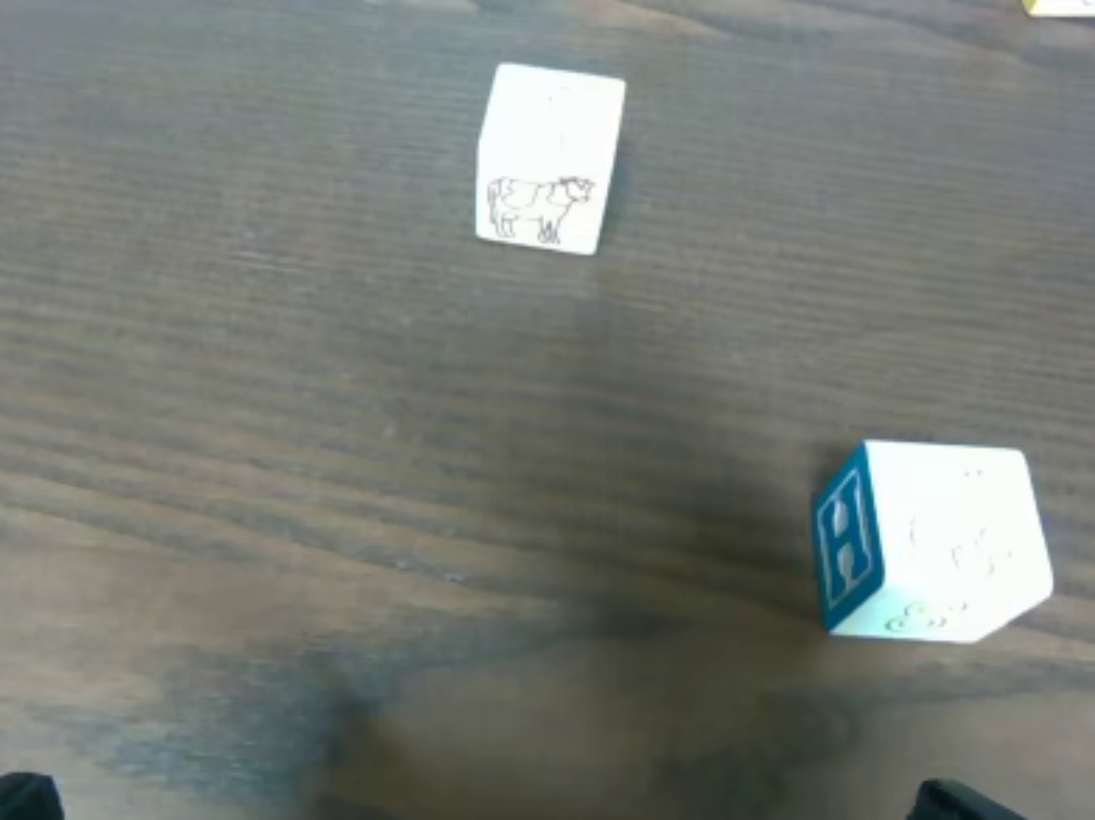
Looking at the picture, what's the actual width of the cow-drawing cube? Measure in m. Round it. Number only. -> 0.03
